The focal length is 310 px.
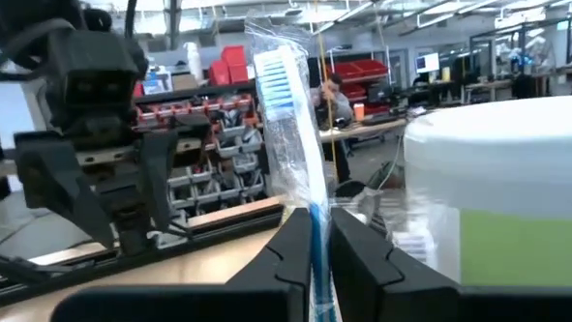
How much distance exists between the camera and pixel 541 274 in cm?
10.9

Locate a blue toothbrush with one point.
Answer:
(288, 127)

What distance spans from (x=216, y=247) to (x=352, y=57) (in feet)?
15.69

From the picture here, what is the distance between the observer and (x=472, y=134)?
11.6cm

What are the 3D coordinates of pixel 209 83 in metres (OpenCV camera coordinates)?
(-0.521, -0.526, 2.142)

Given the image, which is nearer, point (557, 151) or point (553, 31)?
point (557, 151)

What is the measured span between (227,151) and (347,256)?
2.06 m

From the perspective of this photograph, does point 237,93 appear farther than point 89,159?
Yes

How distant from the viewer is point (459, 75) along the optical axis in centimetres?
477.2

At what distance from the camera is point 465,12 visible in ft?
15.39

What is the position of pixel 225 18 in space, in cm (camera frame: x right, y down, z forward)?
(-85.4, -202.1, 447.5)

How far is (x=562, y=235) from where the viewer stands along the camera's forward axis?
10.3cm

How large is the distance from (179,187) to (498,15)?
16.888 feet

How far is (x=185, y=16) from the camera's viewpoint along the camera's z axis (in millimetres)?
4364

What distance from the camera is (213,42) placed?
4.61m

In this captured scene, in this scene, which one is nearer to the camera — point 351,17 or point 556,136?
point 556,136

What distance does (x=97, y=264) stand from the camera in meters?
0.49

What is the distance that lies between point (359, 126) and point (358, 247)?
98.97 inches
